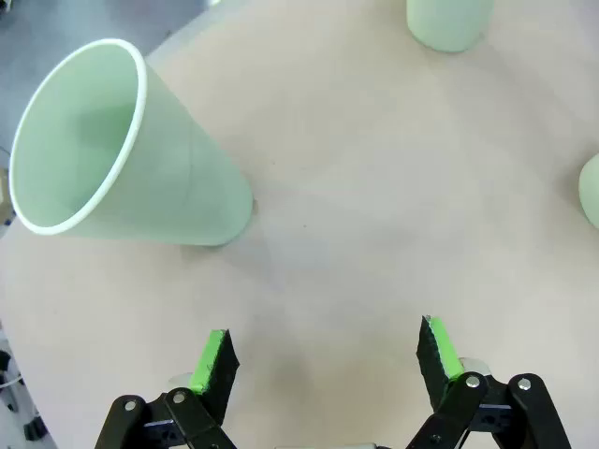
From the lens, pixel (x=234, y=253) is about 26.1 centimetres away.
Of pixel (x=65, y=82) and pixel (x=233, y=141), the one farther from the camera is pixel (x=233, y=141).
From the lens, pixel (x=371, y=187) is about 25.0 centimetres away.
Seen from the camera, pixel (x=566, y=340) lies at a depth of 20.4 centimetres.
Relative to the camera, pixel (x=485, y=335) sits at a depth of 21.9 centimetres.
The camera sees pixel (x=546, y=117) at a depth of 23.1 centimetres.
